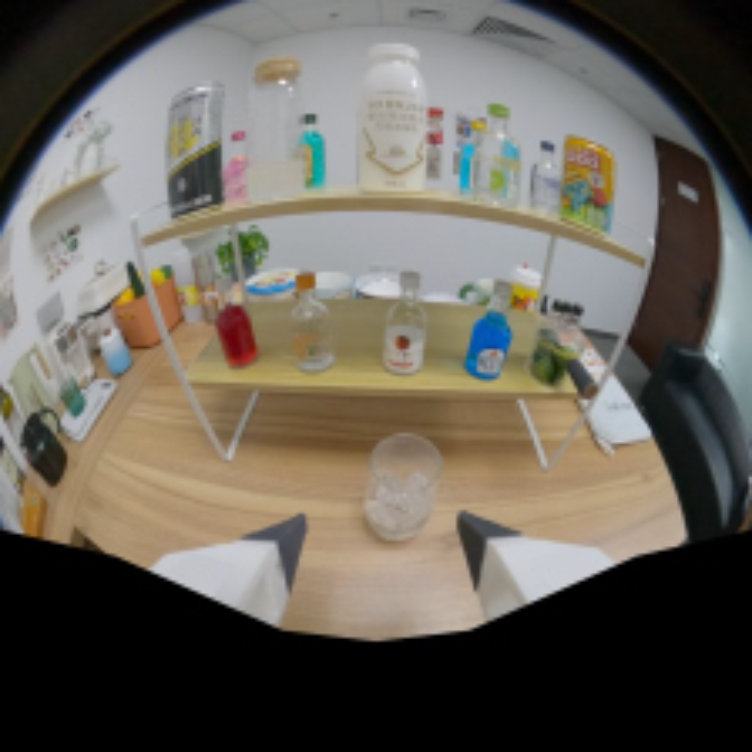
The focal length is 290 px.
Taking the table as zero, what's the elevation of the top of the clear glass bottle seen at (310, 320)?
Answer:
about 236 millimetres
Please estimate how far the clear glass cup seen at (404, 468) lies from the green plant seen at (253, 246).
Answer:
about 1353 millimetres
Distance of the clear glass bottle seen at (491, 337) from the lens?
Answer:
about 255 millimetres
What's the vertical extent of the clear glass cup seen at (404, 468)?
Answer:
about 136 millimetres
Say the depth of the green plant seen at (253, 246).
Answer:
about 1243 millimetres
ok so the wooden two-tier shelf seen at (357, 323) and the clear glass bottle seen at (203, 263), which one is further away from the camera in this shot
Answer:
the clear glass bottle
